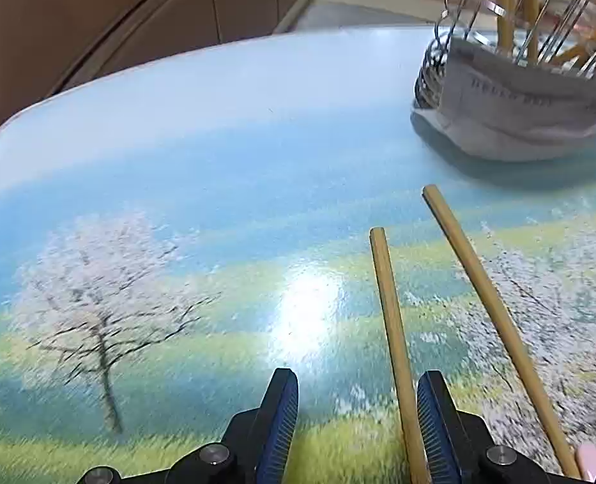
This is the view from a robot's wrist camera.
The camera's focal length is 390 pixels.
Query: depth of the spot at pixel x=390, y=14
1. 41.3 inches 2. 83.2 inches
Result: 1.
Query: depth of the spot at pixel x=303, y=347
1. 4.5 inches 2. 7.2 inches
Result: 2.
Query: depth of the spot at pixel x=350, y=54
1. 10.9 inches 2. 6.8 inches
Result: 1.
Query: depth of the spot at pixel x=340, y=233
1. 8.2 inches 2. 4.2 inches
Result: 1.
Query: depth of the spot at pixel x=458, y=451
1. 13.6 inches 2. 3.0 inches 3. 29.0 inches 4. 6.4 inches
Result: 2.
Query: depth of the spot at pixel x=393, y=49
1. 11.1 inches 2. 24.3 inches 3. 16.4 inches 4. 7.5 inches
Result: 1.
